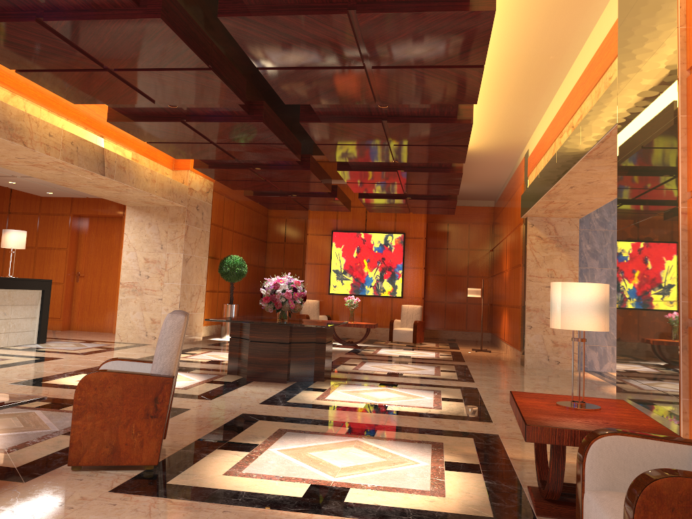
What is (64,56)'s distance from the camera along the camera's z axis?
5.77 m

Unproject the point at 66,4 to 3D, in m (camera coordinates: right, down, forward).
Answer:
(-2.28, -1.89, 4.89)

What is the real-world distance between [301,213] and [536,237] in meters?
9.30

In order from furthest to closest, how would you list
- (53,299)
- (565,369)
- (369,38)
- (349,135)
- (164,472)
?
(53,299) → (565,369) → (349,135) → (369,38) → (164,472)

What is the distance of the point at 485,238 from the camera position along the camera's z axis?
704 inches

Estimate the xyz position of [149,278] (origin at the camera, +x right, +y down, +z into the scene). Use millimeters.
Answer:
(-3951, 867, 12009)

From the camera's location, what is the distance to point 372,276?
52.5 ft

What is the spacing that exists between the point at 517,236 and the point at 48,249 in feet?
34.5

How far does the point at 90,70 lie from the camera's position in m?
6.15

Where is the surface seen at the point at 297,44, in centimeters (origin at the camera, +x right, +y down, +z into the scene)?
(-43, -167, 523)

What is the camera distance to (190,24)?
5.41m

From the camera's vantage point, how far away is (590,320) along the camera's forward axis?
3.47m

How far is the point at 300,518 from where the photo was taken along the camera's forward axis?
301cm

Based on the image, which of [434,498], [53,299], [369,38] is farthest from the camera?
[53,299]

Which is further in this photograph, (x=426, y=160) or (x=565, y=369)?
(x=565, y=369)

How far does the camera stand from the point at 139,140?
10.8 meters

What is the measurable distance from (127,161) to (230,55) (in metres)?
3.02

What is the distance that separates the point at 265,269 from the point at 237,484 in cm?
1542

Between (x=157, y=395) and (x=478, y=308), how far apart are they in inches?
588

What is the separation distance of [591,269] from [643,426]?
8382 mm

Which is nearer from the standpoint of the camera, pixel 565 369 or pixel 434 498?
pixel 434 498

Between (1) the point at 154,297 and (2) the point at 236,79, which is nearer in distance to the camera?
(2) the point at 236,79

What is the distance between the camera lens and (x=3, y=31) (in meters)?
5.25
